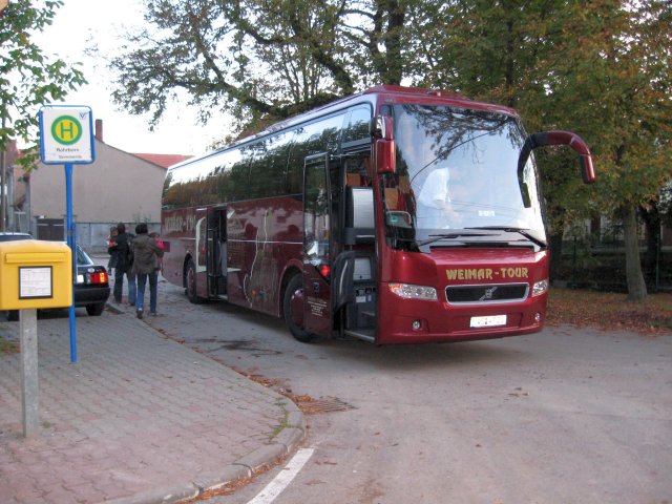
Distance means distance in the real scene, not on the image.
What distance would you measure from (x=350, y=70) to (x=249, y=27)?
10.1 ft

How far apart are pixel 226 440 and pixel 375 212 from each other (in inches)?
138

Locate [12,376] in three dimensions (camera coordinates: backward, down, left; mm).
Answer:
(-7586, 1400, 3645)

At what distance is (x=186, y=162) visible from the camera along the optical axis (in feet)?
54.9

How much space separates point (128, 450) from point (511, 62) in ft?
37.9

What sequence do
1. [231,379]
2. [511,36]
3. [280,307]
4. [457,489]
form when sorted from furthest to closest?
[511,36], [280,307], [231,379], [457,489]

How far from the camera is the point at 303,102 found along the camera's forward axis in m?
19.8

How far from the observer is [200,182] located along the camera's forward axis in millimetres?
15172

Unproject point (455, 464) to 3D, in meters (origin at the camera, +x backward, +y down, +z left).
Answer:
(-5.05, 1.59, -0.89)

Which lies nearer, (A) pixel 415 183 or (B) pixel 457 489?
(B) pixel 457 489

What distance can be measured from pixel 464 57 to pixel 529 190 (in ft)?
18.3

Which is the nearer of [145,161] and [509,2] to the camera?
[509,2]

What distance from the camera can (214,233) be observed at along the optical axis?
14242mm

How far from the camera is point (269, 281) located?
11148 millimetres

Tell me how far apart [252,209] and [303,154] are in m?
2.27

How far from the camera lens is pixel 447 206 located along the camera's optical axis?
804cm

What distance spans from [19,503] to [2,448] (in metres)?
1.12

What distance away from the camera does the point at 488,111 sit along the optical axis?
8.77m

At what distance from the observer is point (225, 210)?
535 inches

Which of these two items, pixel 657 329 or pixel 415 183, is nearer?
pixel 415 183

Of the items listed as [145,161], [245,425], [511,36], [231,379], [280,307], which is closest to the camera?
[245,425]

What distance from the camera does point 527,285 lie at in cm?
843

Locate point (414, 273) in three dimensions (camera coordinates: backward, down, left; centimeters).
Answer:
(-781, 25, -91)
